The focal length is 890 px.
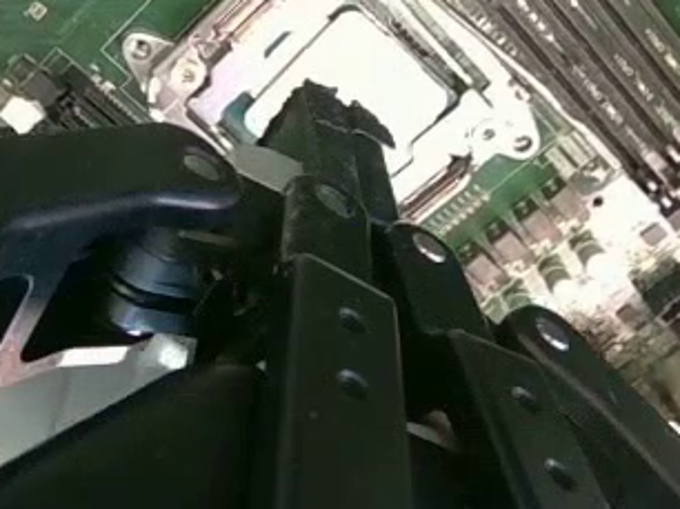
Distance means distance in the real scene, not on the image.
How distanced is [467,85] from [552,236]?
2.38 inches

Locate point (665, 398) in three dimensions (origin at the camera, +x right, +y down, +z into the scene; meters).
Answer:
(0.101, 0.044, 0.287)

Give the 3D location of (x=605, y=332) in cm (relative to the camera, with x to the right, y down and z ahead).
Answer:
(8.4, 2.4, 29.2)

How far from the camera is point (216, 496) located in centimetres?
7.3

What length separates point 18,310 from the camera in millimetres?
91

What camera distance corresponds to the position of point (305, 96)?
0.517 ft

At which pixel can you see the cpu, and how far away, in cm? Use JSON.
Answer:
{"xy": [414, 83], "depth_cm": 23.0}

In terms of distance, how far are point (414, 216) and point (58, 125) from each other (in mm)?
102

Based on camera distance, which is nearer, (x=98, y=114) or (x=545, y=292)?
(x=98, y=114)

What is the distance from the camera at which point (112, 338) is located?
4.09 inches

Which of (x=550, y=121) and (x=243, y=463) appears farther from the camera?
(x=550, y=121)

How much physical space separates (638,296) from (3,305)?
0.767 feet

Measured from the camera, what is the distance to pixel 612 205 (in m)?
0.267

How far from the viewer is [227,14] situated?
21.8 centimetres

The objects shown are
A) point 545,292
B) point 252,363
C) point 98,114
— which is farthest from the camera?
point 545,292

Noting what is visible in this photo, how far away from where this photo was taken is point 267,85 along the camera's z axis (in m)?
0.227

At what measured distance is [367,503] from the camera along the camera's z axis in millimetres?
71

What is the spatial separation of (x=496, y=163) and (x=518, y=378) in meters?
0.163
